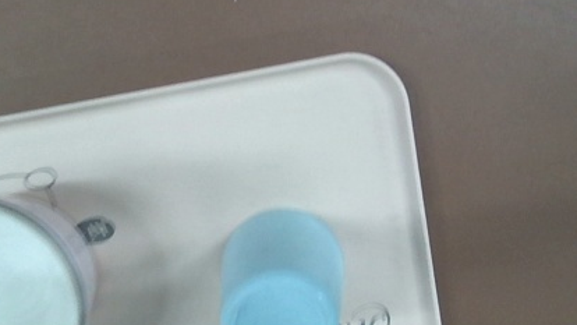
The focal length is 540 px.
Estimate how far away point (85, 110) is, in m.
0.32
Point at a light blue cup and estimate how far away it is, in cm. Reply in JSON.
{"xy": [285, 262], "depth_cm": 26.5}
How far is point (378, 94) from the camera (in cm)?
31.9
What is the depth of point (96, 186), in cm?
32.7
